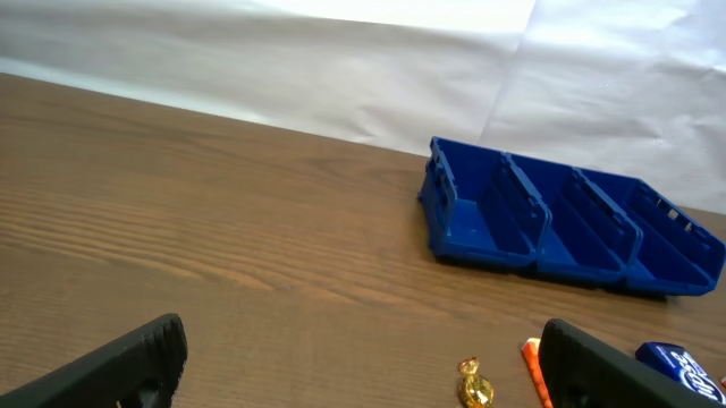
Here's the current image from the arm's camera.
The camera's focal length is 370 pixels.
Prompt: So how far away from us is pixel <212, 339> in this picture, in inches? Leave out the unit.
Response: 10.3

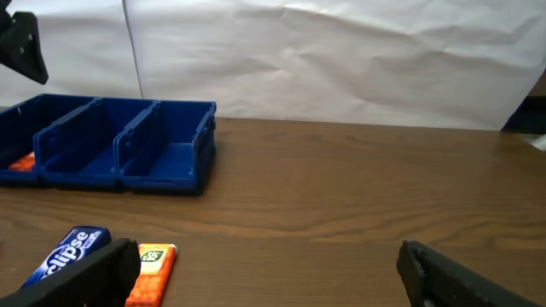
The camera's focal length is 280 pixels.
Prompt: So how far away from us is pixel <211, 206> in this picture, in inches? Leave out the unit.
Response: 13.9

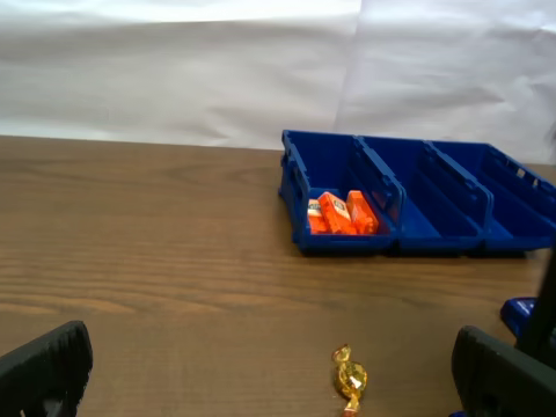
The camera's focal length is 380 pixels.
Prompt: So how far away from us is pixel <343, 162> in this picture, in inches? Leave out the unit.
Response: 19.8

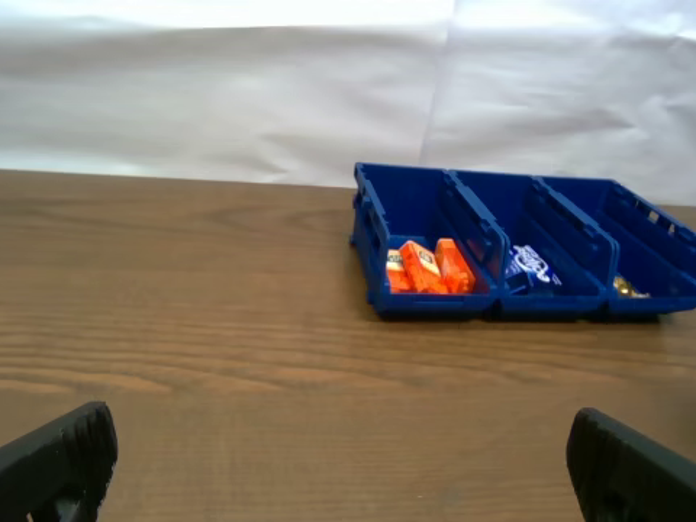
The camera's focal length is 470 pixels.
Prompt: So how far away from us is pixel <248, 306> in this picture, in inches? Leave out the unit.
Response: 15.2

